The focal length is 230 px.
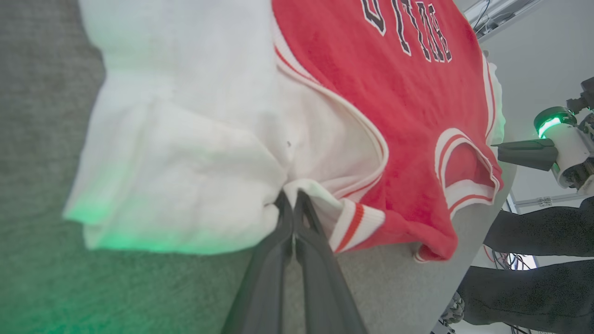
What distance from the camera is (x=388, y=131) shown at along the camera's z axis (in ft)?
0.463

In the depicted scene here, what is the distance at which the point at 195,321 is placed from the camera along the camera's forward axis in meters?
0.078

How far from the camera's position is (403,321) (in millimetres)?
145

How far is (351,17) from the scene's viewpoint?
5.64 inches

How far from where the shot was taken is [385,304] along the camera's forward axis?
0.138 meters

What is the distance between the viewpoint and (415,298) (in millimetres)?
156

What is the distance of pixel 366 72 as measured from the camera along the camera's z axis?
0.471ft

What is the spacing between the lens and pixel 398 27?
18.5cm

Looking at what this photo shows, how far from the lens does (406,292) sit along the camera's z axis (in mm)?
152
